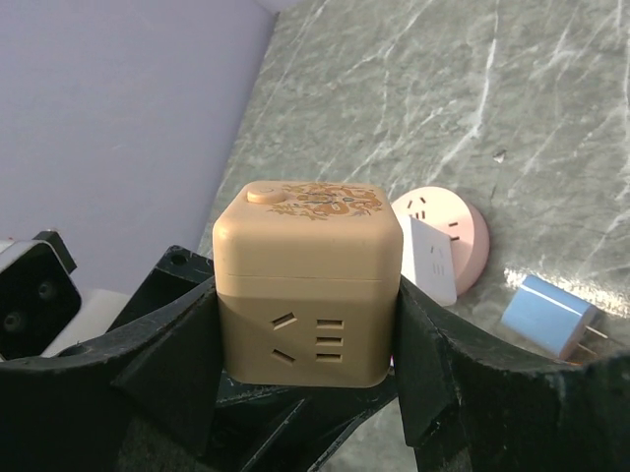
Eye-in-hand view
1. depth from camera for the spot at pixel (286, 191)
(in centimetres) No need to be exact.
About 14 centimetres
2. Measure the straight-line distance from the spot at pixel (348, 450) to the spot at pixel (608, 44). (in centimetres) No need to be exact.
About 41 centimetres
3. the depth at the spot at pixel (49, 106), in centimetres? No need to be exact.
About 57 centimetres
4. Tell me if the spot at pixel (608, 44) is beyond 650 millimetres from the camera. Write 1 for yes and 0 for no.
0
